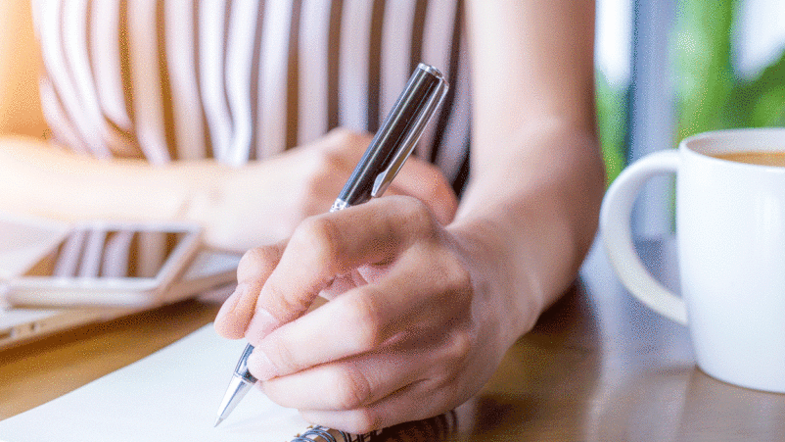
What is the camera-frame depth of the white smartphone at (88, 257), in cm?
63.7
